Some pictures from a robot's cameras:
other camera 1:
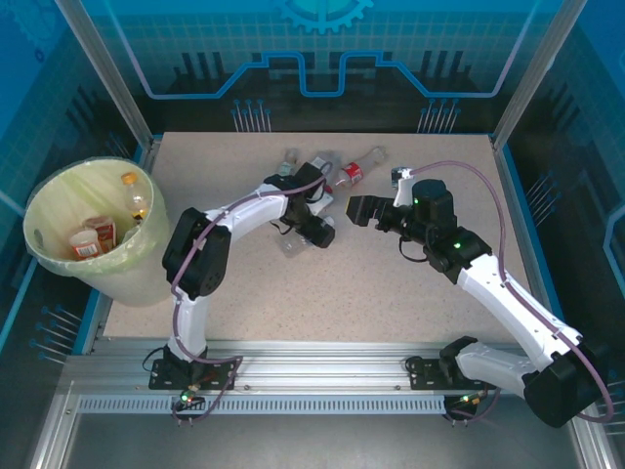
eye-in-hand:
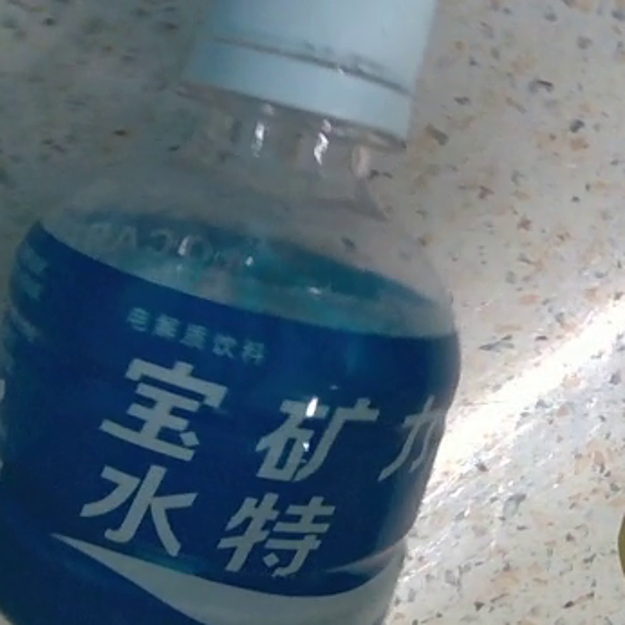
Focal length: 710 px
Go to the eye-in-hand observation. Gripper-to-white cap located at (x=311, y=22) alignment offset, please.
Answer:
Right by 0.2 centimetres, up by 6.0 centimetres
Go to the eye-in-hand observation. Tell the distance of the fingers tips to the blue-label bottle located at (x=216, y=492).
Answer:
Around 2.3 centimetres
